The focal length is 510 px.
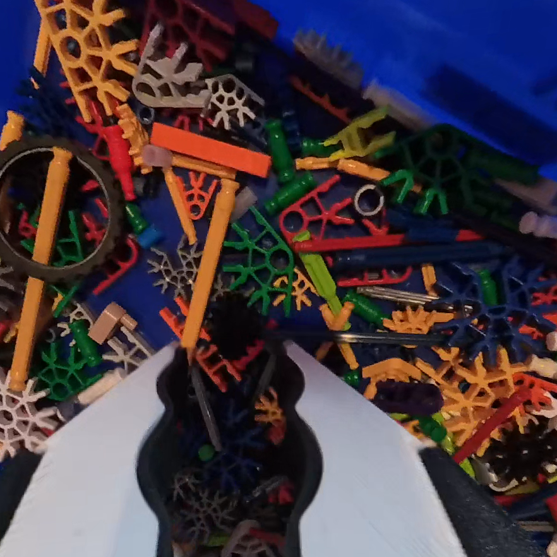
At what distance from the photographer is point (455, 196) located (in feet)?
0.536

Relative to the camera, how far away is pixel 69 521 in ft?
0.229

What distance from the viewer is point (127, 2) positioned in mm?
164

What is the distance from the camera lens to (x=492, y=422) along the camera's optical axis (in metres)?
0.165

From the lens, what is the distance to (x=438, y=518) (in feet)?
0.247

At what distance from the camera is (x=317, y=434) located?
9.5cm

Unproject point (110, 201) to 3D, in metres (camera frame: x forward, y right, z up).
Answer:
(0.169, -0.055, 0.021)

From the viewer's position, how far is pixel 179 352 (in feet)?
0.415

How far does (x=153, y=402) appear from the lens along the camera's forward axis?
4.05 inches

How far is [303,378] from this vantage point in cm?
11.5
